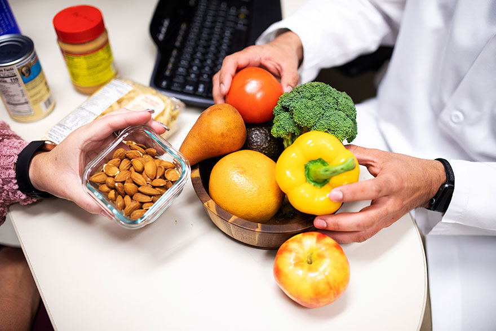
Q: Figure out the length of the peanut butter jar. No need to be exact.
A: ~13 centimeters
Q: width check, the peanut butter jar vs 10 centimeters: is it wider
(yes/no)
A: No
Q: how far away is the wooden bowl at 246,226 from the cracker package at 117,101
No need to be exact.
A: ~32 centimeters
